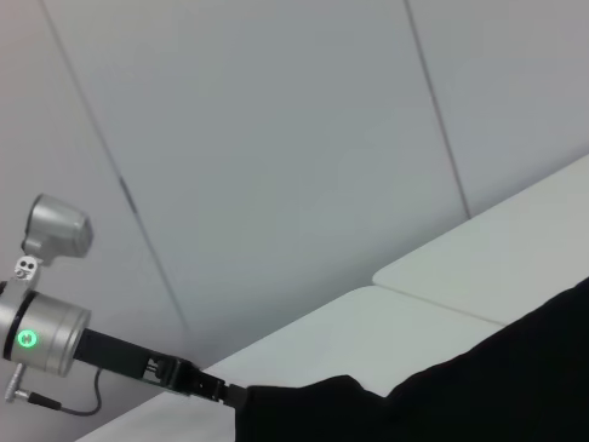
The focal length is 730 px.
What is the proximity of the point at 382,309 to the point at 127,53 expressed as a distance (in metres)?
0.400

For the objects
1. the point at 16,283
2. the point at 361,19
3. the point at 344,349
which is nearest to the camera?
the point at 16,283

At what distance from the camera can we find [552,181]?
0.999m

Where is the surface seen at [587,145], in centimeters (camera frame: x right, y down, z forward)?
(41.3, -10.6, 105.4)

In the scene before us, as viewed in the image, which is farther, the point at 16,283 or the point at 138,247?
the point at 138,247

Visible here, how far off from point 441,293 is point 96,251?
396 millimetres

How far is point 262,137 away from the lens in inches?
35.14

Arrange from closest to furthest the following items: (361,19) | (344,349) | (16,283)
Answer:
(16,283) → (344,349) → (361,19)

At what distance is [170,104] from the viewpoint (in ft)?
2.784

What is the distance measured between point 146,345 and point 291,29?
419 millimetres

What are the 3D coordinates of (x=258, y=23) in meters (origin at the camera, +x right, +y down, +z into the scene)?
(-0.042, -0.231, 0.863)

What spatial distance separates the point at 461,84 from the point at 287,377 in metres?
0.465

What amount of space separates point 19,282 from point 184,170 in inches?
12.98

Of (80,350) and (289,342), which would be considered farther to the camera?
(289,342)

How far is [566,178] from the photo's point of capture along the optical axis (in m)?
0.983

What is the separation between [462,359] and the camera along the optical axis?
64.2cm

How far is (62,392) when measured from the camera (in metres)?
0.851

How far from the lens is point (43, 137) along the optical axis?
80.8 cm

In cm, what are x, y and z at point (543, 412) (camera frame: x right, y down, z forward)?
(17.8, 13.7, 52.9)

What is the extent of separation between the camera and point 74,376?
858 millimetres

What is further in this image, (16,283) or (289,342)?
(289,342)

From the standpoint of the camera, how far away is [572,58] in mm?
1017

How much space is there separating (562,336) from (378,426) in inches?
6.78
